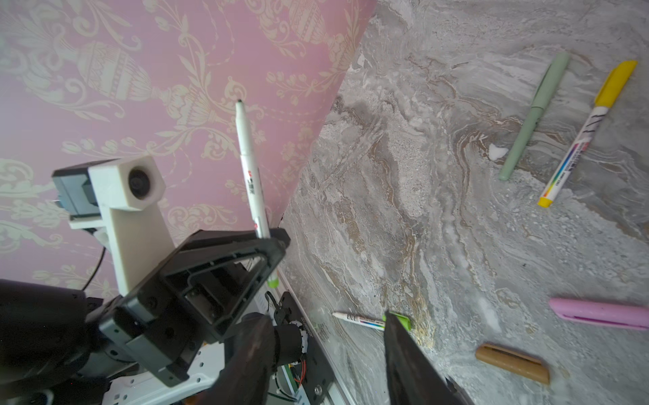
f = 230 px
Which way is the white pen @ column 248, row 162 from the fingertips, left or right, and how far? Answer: Roughly 0.048 meters left.
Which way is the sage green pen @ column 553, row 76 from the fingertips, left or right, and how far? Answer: Roughly 0.252 meters right.
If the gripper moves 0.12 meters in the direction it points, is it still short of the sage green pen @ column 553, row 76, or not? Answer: yes
